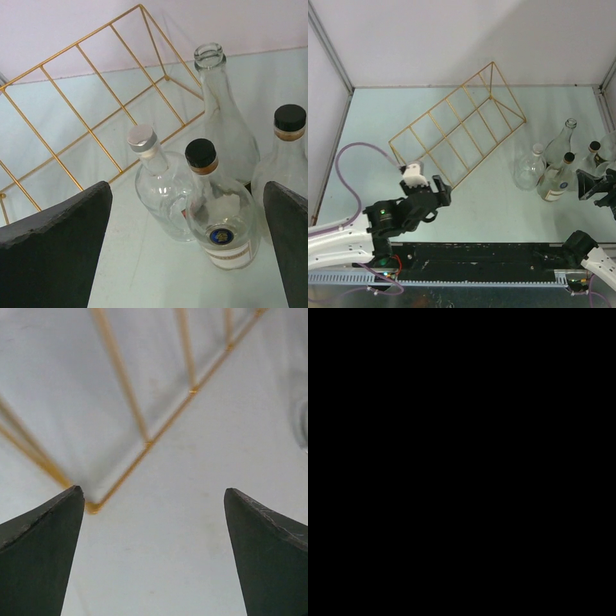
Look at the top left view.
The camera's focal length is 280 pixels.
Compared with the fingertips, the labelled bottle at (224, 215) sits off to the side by 0.042 metres right.
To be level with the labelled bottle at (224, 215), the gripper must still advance 0.061 metres.
